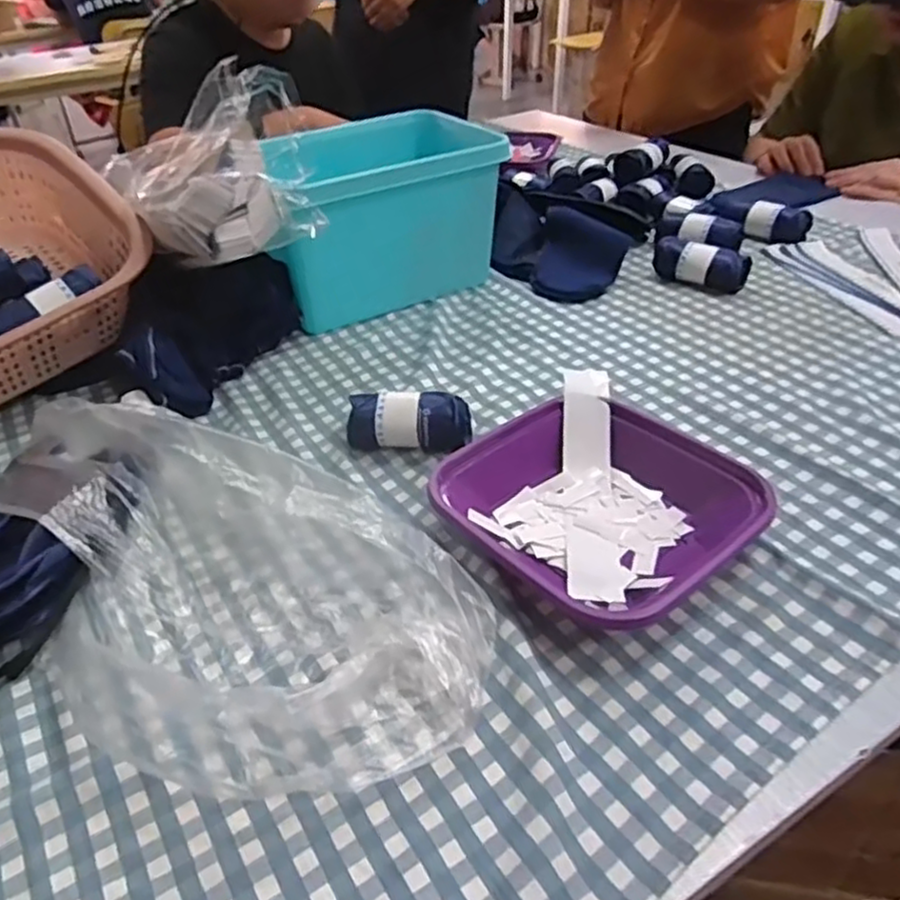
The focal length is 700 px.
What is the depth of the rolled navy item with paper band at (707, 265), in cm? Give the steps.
Opposite edges: (652, 255), (748, 277)
Physical span ~ 10.8 cm
Span in the image = sqrt((748 - 652)**2 + (277 - 255)**2) = 98 px
Depth = focal length * physical span / span in the image = 700 * 10.8 / 98 = 77.1 cm
